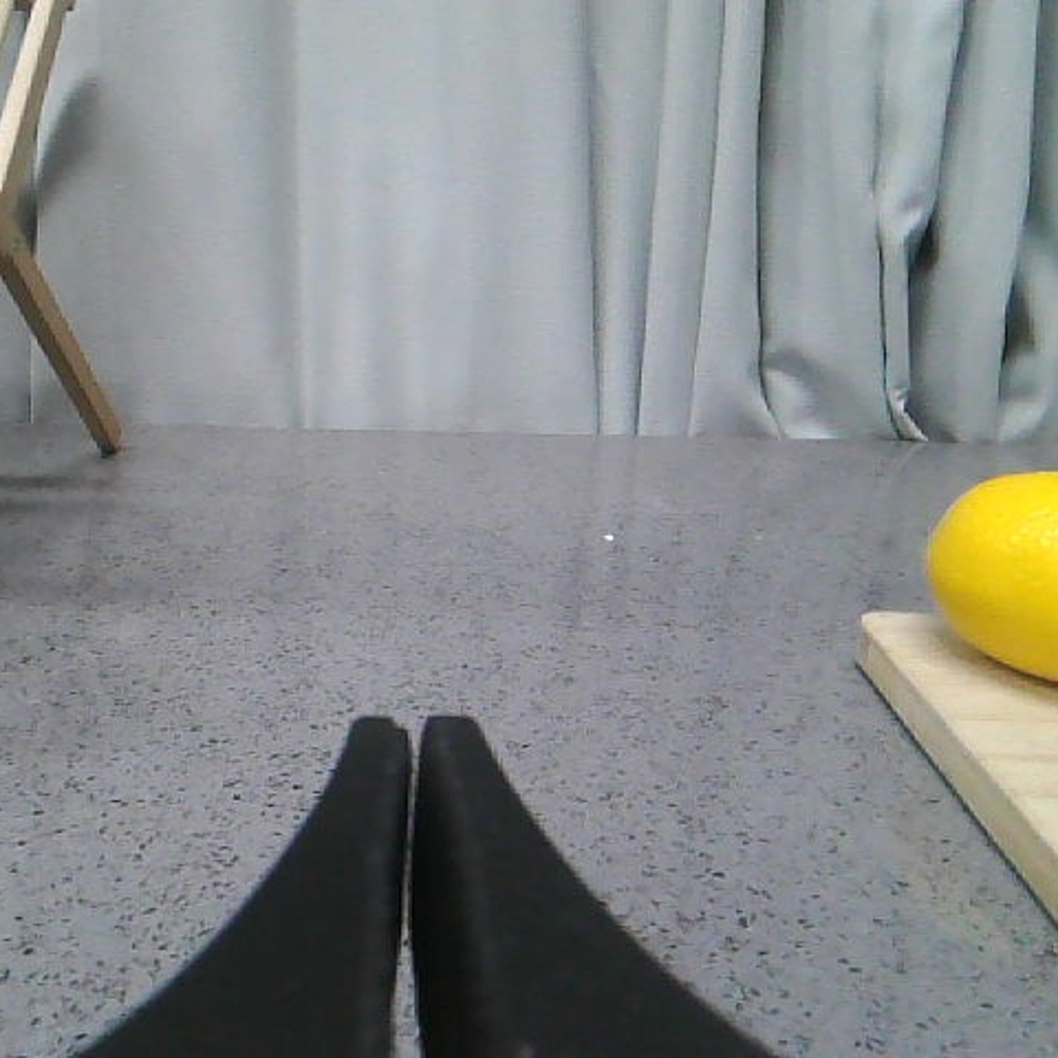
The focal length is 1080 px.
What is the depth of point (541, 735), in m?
0.345
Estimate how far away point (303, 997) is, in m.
0.066
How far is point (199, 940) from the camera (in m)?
0.256
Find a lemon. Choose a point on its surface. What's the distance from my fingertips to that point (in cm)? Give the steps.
Where the fingertips would meet: at (411, 794), depth ≈ 11.6 cm
Lemon: at (1023, 552), depth ≈ 32.5 cm
Ahead = object depth − fingertip depth = 32.5 − 11.6 = 20.9 cm
Right of the fingertips ≈ 18.0 cm
Down from the fingertips ≈ -1.3 cm
Total distance = √(ahead² + right² + down²) = √(20.9² + 18.0² + (-1.3)²) = 27.6 cm
